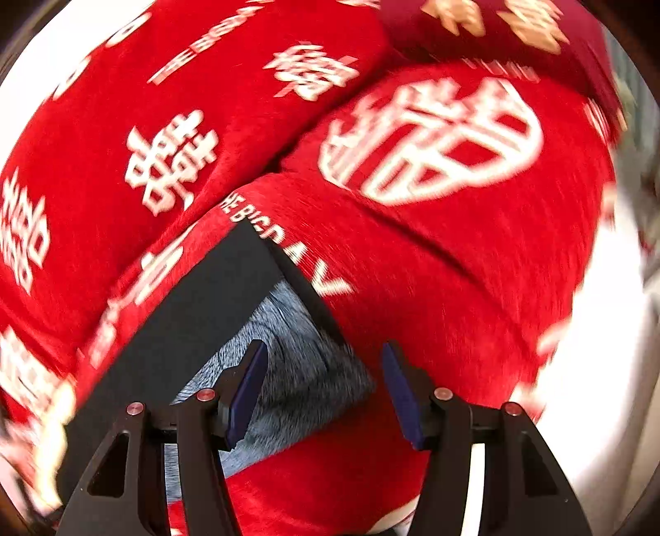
Between the pants near column 198, row 313 and pixel column 169, row 221, the lens is nearest to the pants near column 198, row 313.
The straight-line distance between pixel column 280, row 352 and the pants near column 198, row 313 is 6 cm.
The range from the camera to pixel column 311, row 74 is 35 cm.
Weighing pixel column 280, row 352 against pixel column 141, row 207 for camera distance, the nearer is pixel column 280, row 352.
The direct distance between pixel column 169, row 221 and pixel column 251, row 331 works out to 39 cm.
Pixel column 251, row 331 appears at a camera distance of 15 cm.
The straight-line distance between pixel column 311, row 74 and pixel column 141, row 207 is 40 cm.
Pixel column 262, row 320 appears at a camera distance of 15 cm.
